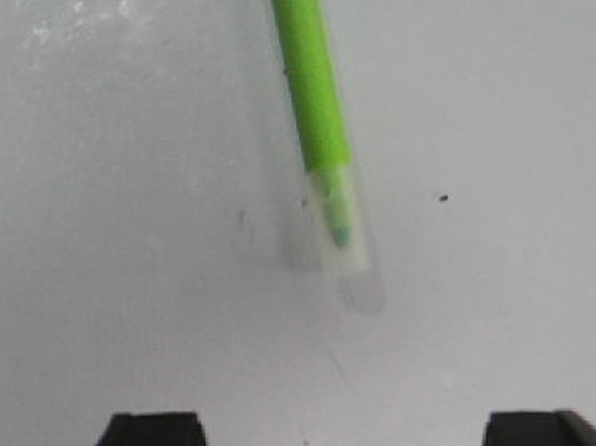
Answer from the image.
From the camera, how far is the green pen @ (306, 58)?
Depth: 26.0 cm.
Depth to pixel (595, 161), please.
About 26.9 cm.
Could you estimate how far pixel (413, 332) is from the camera?
26.1 cm from the camera.
Give me the depth of pixel (466, 172).
Pixel (466, 172) sits about 26.8 cm away.
If I'm looking through this camera, how far away is pixel (579, 172)?
I'd estimate 26.8 cm.
